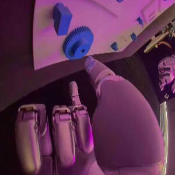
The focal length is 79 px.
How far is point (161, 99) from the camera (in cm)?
213.7
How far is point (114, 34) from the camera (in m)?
0.187
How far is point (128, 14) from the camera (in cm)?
13.3
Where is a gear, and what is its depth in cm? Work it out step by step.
Pixel: (78, 42)
Endpoints: (65, 56), (90, 31)
Span in the image = √((90 - 65)² + (56 - 31)²) = 35 px
True span ≈ 5.6 cm
Distance from the camera = focal length × true span / span in the image = 79 × 5.6 / 35 = 12.6 cm
